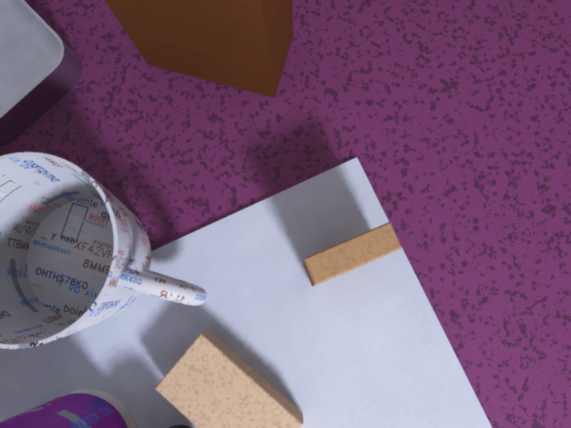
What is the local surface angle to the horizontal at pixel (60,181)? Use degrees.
84 degrees.
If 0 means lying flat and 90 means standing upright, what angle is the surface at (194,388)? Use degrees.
0 degrees.
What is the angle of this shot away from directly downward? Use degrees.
9 degrees.
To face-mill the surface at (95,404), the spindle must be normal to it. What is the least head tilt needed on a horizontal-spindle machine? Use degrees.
0 degrees.
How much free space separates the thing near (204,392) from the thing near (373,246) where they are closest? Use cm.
6.3 cm.
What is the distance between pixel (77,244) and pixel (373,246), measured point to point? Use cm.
19.3 cm.
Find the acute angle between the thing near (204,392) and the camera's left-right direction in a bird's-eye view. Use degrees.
40 degrees.
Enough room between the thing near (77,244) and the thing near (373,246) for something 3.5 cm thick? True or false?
True.
